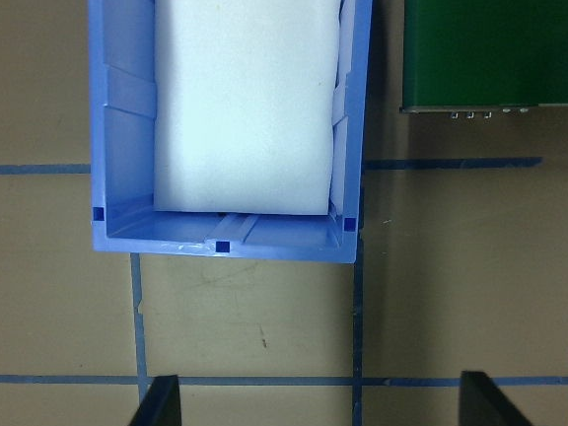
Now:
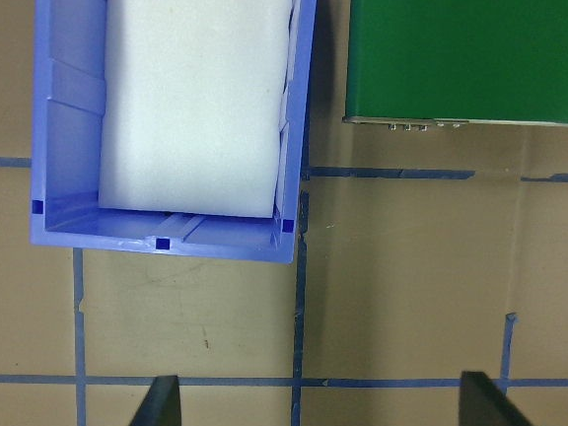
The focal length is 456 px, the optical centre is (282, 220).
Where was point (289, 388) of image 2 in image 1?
[350, 387]
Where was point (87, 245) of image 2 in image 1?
[148, 250]
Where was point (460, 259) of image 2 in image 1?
[527, 252]
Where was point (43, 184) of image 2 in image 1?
[103, 191]
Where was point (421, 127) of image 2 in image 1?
[485, 114]
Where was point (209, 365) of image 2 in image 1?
[267, 365]
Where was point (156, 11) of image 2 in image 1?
[203, 9]
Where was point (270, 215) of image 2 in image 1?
[326, 212]
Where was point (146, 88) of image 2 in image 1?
[196, 88]
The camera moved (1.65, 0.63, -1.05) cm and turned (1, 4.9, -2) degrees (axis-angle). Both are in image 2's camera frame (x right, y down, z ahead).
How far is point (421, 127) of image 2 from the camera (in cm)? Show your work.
Same point in image 1: (485, 114)
Lens distortion: small
Without the rotation = (485, 114) rotated by (-1, -4.9, 2) degrees = (442, 132)
Shift in x = 442 - 421 = 21 px
Pixels from centre = 442 - 282 = 160 px
Depth = (focal length · move right - pixels from centre · move ahead) / shift = (456 · 1.65 - 160 · (-1.05)) / 21 = (752.4 - (-168)) / 21 = 920.4 / 21 = 43.8 cm
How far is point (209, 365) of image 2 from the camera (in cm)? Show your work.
Same point in image 1: (267, 365)
Lens distortion: small
Without the rotation = (267, 365) rotated by (-1, -4.9, 2) degrees = (222, 374)
Shift in x = 222 - 209 = 13 px
Pixels from centre = 222 - 282 = -60 px
Depth = (focal length · move right - pixels from centre · move ahead) / shift = (456 · 1.65 - (-60) · (-1.05)) / 13 = (752.4 - 63) / 13 = 689.4 / 13 = 53.0 cm
